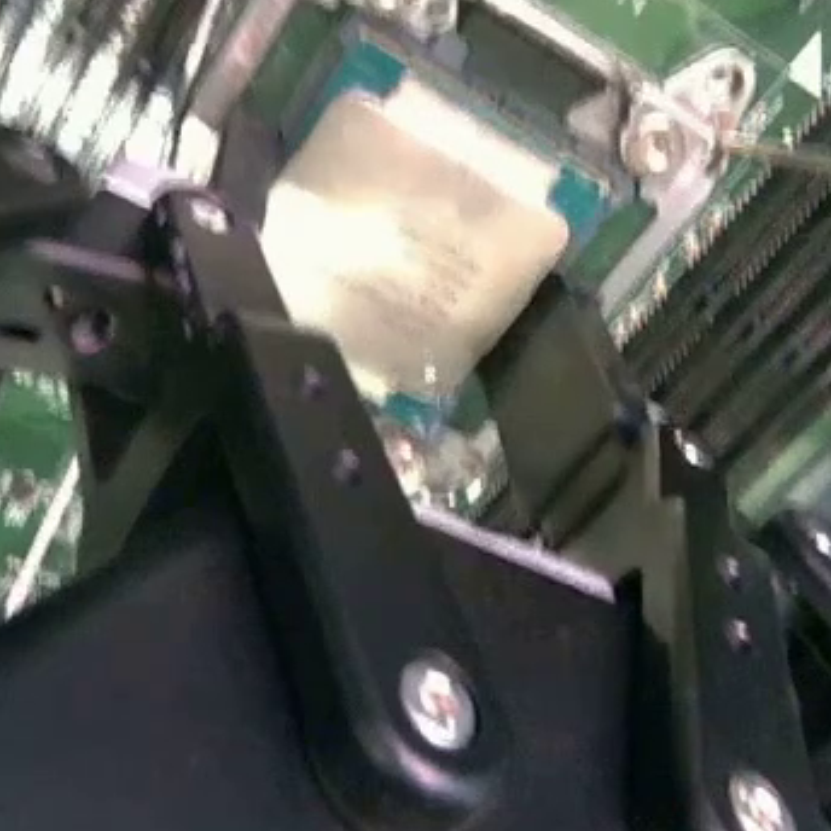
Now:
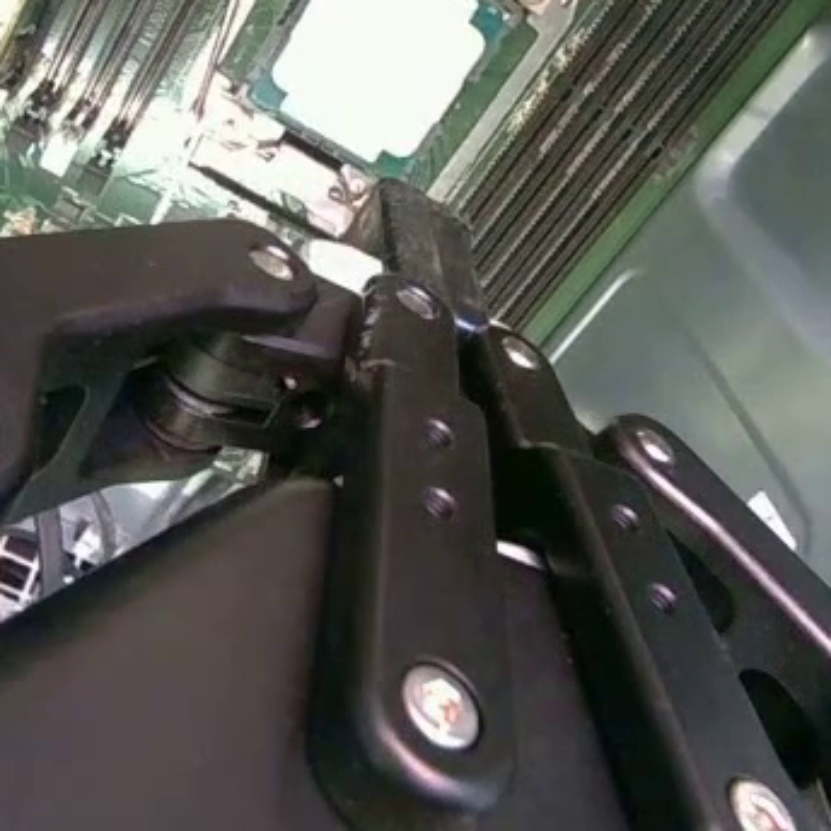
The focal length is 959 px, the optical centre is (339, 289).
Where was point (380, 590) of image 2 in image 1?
on the gripper
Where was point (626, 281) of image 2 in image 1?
hidden
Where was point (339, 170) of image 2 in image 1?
hidden
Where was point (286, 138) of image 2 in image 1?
hidden
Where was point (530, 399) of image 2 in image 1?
on the gripper
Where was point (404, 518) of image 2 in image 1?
on the gripper
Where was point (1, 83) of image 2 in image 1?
out of view
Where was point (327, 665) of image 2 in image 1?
on the gripper
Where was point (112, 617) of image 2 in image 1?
on the gripper
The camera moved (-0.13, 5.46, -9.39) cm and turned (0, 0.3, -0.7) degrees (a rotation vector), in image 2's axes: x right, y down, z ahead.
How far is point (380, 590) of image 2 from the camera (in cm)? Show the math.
Match in image 1: it moves with the camera, so can't triangulate
Depth ≈ 6.9 cm
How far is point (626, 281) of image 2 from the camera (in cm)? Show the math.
Match in image 1: hidden, so can't triangulate
Depth ≈ 27.3 cm
